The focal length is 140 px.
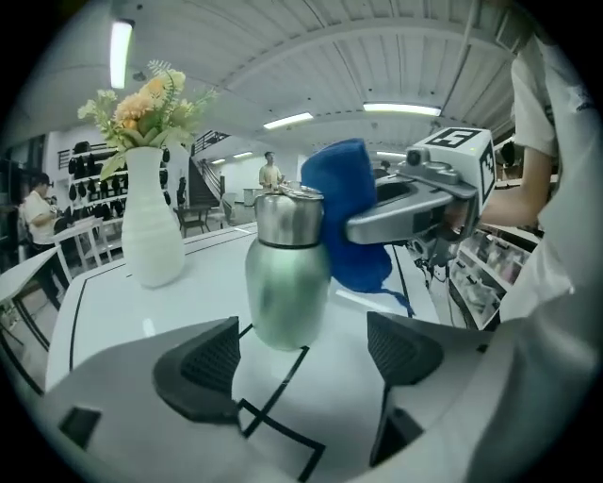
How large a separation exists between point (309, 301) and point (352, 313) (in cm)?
9.8

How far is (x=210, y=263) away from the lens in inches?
9.69

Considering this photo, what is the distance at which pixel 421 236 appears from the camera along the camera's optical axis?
0.472ft

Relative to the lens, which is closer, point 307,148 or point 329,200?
point 329,200

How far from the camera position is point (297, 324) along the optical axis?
104 mm

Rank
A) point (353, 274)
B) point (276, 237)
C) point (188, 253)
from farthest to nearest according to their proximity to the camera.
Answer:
point (188, 253) → point (353, 274) → point (276, 237)

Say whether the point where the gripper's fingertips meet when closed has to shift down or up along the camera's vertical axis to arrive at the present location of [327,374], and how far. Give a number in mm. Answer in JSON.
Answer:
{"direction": "down", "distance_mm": 57}

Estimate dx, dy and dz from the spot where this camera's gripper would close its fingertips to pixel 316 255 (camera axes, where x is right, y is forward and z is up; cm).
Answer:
(0.1, -1.1, 4.6)

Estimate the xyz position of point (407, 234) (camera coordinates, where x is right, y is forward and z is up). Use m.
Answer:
(0.099, 0.117, 0.010)

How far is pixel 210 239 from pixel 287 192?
0.378 meters

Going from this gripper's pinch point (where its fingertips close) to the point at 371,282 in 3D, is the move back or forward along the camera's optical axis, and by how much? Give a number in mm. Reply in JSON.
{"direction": "forward", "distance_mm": 29}

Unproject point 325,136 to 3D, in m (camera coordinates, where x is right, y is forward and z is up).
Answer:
(0.633, 3.495, 3.144)

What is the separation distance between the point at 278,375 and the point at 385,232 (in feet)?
0.507

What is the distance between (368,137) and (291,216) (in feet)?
15.159

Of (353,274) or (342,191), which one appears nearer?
(342,191)

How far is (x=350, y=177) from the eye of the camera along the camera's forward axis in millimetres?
112

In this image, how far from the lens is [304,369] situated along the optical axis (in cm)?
9.9

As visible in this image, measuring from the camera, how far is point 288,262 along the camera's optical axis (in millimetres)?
91

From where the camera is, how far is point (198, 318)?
13.0 cm

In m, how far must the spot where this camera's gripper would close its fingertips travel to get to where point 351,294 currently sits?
0.114

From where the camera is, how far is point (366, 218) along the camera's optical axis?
0.381ft

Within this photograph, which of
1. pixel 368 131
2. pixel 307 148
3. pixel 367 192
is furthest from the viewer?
pixel 307 148

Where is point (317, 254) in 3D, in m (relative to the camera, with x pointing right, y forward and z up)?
(0.010, 0.100, -0.007)

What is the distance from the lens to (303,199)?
0.279 feet

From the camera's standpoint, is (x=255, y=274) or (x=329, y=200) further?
(x=329, y=200)

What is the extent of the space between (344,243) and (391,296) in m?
0.146

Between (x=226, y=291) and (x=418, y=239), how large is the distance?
0.263 metres
